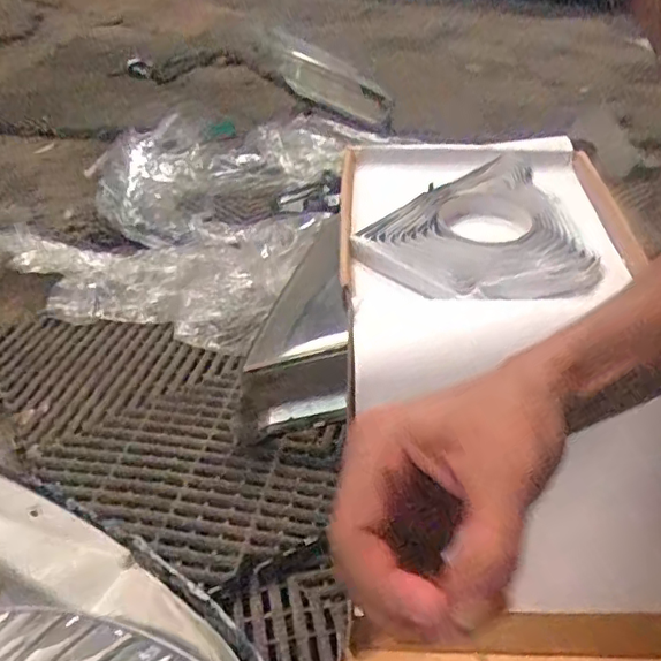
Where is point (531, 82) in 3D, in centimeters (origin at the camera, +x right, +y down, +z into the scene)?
(38.5, -47.6, 125.1)

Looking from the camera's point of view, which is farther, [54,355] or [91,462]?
[54,355]

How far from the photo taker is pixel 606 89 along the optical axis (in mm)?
1218

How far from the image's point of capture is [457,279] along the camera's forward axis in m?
0.488

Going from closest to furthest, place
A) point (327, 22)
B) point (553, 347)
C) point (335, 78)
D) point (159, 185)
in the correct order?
point (553, 347) < point (159, 185) < point (335, 78) < point (327, 22)

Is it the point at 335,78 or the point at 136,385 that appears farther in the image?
the point at 335,78

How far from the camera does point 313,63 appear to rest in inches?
41.58

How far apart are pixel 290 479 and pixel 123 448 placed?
14.0 centimetres

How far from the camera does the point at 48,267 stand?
2.367ft

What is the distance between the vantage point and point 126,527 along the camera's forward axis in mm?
458

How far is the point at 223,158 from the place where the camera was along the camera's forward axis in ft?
3.248

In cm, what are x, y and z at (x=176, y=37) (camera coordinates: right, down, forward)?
(-48.7, -92.8, 206.5)

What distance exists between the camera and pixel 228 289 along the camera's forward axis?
0.708 meters

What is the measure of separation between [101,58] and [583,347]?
1388 millimetres

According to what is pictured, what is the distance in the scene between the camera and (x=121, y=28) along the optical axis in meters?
1.721

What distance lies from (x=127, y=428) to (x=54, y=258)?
0.281 metres

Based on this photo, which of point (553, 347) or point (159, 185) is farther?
point (159, 185)

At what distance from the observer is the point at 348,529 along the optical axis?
24.3 cm

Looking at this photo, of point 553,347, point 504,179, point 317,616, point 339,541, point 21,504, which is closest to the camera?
point 339,541

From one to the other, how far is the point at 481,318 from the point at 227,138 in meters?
0.769

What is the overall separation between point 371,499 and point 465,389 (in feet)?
0.225

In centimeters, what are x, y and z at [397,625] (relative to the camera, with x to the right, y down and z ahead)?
(2.5, 10.8, 23.9)

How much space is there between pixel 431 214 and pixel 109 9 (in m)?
1.746
